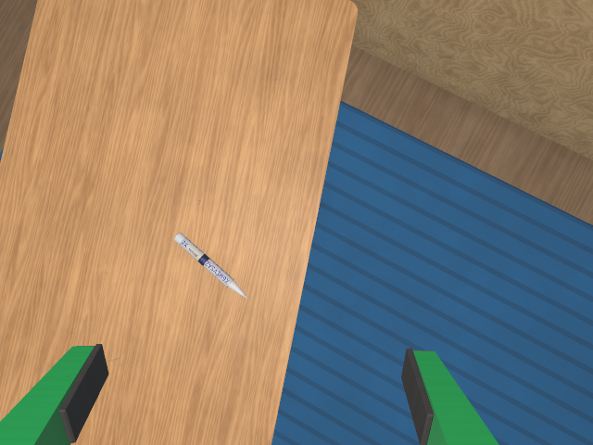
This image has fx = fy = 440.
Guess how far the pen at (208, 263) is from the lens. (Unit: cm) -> Looks like 40.0 centimetres.
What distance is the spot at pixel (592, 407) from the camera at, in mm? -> Approximately 373 millimetres.
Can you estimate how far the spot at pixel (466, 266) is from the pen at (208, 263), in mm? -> Just about 230 millimetres.
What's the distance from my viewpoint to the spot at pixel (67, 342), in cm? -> 41.8 centimetres from the camera.
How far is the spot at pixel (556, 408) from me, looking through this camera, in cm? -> 37.6 centimetres.
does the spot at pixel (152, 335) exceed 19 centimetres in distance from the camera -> Yes
